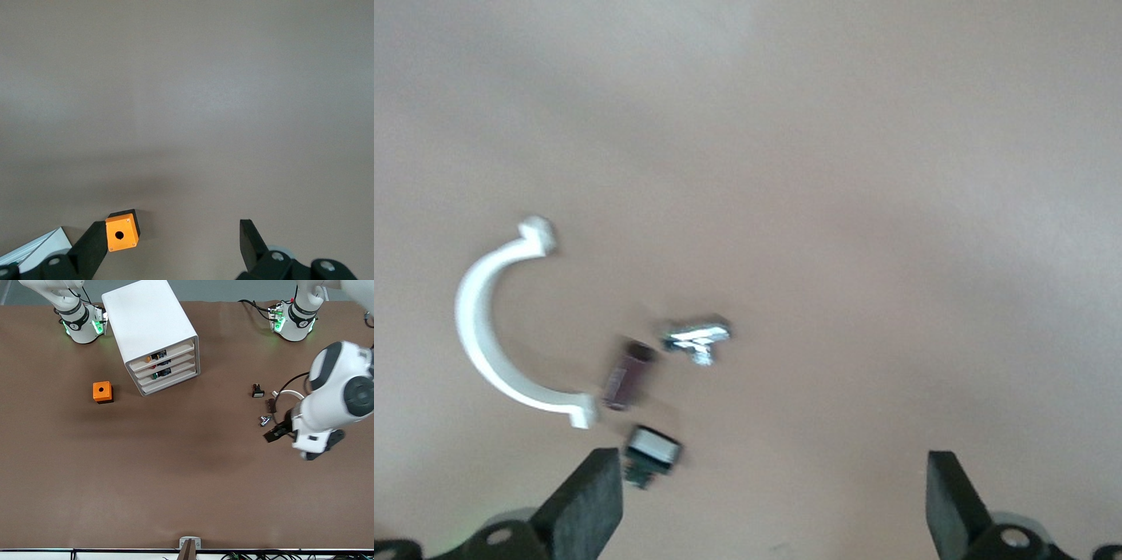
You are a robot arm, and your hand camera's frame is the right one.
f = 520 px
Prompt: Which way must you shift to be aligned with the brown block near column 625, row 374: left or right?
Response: Looks like left.

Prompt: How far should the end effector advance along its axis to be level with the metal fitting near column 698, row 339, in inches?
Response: 11.8 in more.

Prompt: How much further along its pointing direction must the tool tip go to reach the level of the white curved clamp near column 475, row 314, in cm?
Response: I'd say 30.3 cm.

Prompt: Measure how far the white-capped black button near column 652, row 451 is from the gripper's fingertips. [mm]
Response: Estimated at 368 mm.

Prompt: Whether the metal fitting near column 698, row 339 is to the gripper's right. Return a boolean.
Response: false

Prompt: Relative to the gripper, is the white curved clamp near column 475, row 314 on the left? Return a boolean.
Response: true

